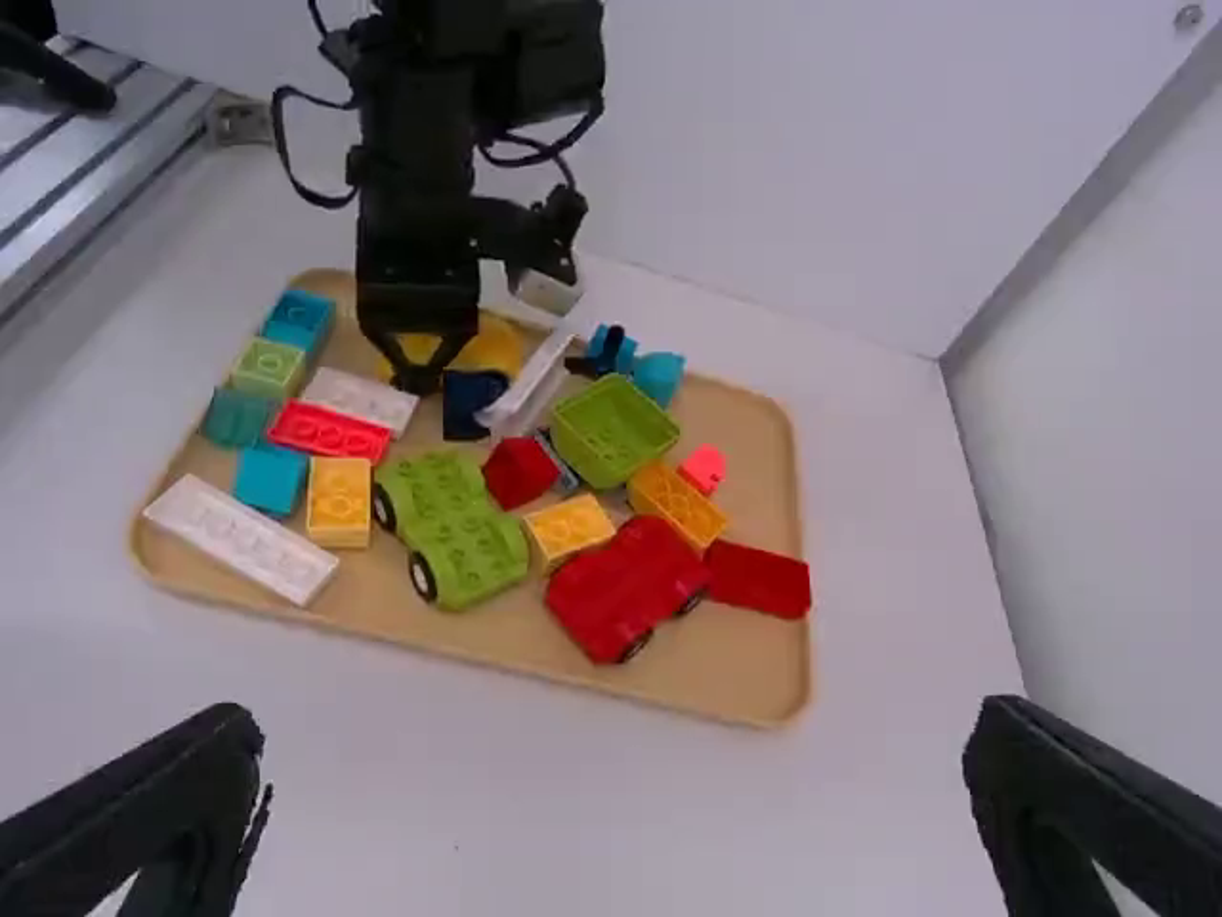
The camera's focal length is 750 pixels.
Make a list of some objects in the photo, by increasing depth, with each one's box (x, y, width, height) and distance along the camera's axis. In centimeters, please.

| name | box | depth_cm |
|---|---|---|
| white toy brick | [143, 474, 195, 134] | 39.0 |
| green toy car base | [372, 453, 157, 158] | 40.6 |
| teal toy brick | [233, 447, 76, 71] | 40.7 |
| red toy car base | [546, 516, 164, 147] | 41.0 |
| yellow toy brick | [307, 457, 65, 91] | 41.1 |
| teal toy brick | [200, 388, 79, 61] | 42.4 |
| yellow toy brick | [523, 495, 92, 74] | 43.5 |
| beige tray | [130, 269, 683, 459] | 43.7 |
| red toy brick | [265, 399, 126, 65] | 44.2 |
| teal toy brick | [229, 338, 77, 61] | 44.7 |
| red toy brick | [483, 437, 76, 73] | 45.0 |
| red toy brick | [705, 539, 106, 80] | 45.9 |
| white toy brick | [300, 367, 118, 70] | 46.4 |
| yellow toy brick | [628, 462, 99, 90] | 47.4 |
| green toy car base | [550, 374, 130, 115] | 47.8 |
| teal toy brick | [260, 290, 76, 69] | 48.1 |
| pink toy brick | [678, 445, 48, 52] | 48.9 |
| blue toy figure | [586, 325, 52, 53] | 53.6 |
| blue toy figure | [630, 352, 55, 57] | 53.7 |

